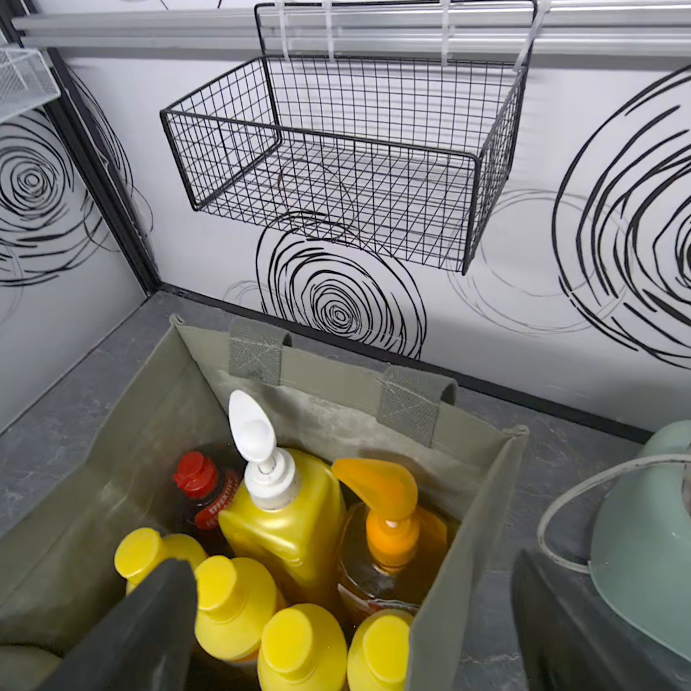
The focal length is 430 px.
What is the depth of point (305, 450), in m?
0.326
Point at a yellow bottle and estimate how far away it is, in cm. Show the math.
Position in the image: (282, 522)
Endpoints: (232, 500), (343, 503)
Size in pixels = √((343 − 232)² + (503 − 500)²) = 111 px
True size ≈ 8.0 cm
Distance = focal length × true size ÷ size in pixels = 430 × 8.0 ÷ 111 = 31.0 cm
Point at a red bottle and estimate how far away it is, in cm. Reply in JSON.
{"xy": [210, 482], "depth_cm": 33.4}
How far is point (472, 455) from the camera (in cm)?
24.6
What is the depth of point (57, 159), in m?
0.689
